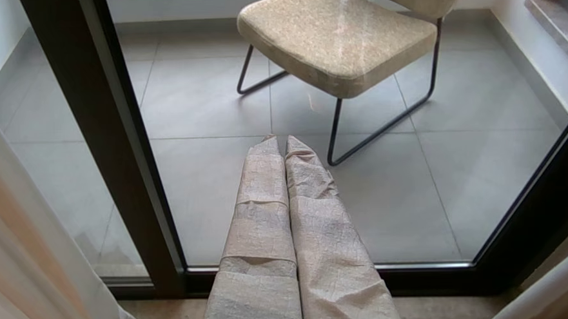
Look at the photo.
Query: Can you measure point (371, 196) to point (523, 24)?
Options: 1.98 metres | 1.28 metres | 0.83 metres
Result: 0.83 metres
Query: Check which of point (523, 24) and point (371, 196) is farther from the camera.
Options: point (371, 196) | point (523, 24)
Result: point (523, 24)
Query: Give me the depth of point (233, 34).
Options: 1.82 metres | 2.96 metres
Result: 1.82 metres
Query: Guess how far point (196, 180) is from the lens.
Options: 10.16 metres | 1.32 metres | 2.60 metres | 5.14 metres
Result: 1.32 metres
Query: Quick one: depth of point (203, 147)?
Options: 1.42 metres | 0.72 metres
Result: 1.42 metres
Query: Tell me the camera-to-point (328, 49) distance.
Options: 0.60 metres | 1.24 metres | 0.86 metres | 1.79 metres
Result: 1.24 metres
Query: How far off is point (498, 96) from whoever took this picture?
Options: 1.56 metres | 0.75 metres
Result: 1.56 metres
